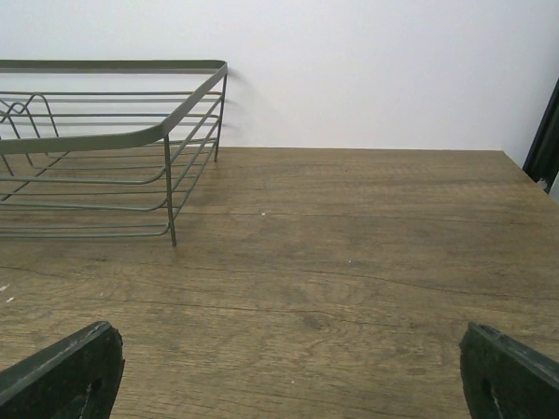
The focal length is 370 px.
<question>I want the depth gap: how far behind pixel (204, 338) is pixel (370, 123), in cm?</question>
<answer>23.5 cm</answer>
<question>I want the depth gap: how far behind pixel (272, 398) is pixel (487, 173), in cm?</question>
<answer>22.3 cm</answer>
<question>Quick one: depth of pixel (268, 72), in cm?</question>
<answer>45.0 cm</answer>
